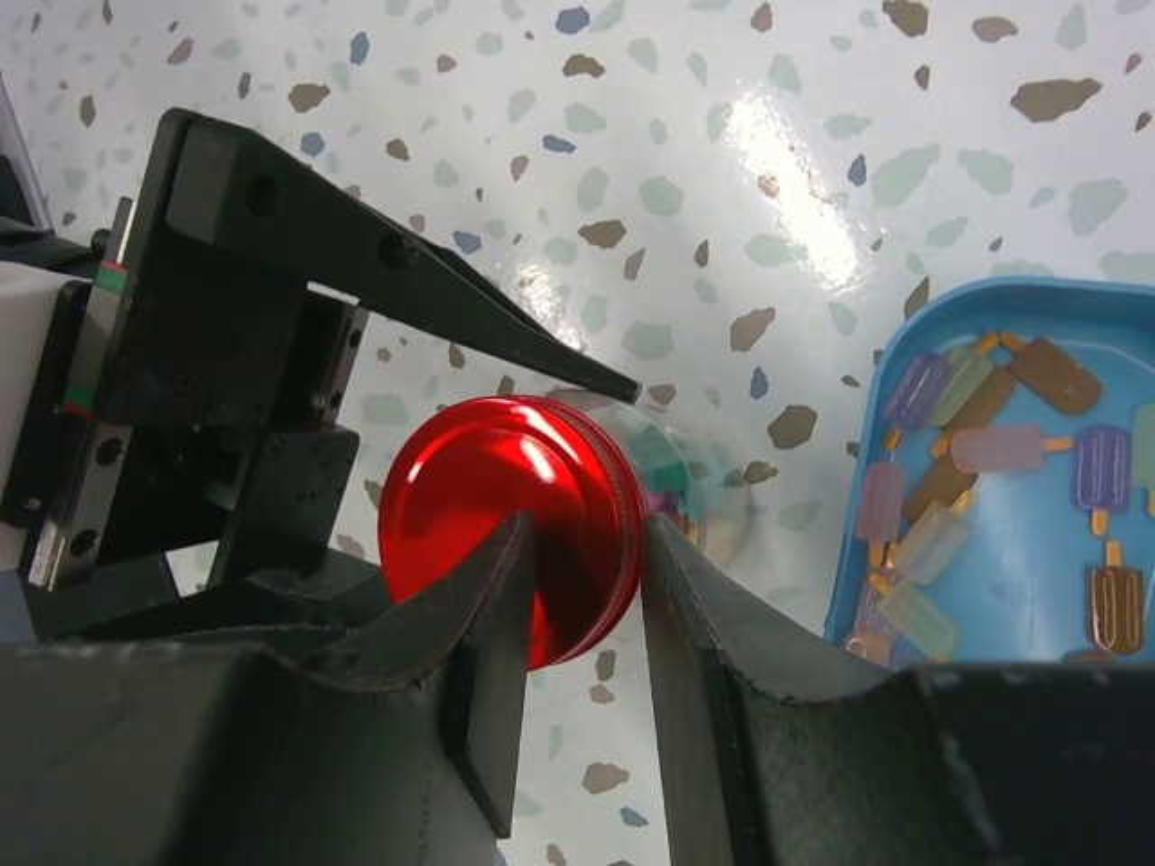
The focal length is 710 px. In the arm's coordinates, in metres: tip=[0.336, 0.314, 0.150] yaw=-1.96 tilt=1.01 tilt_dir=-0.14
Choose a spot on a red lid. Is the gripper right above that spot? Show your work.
Red lid: pixel (491, 459)
Spot straight below the gripper: (589, 529)
Error right in the picture ~ -0.024 m
Error up in the picture ~ 0.015 m
Picture right, in the arm's axes = (cos(yaw), sin(yaw)) = (cos(-1.96), sin(-1.96)) = (-0.379, -0.925)
Picture up, in the arm's axes = (-sin(yaw), cos(yaw)) = (0.925, -0.379)
Move = error right * picture right + error up * picture up = -0.024 * (-0.379, -0.925) + 0.015 * (0.925, -0.379) = (0.023, 0.017) m
Goal = tip + move = (0.336, 0.314) + (0.023, 0.017) = (0.359, 0.331) m
Length of the move = sqrt(0.023**2 + 0.017**2) = 0.029 m
Lined up (within 0.02 m)? 0.029 >= 0.02, so no
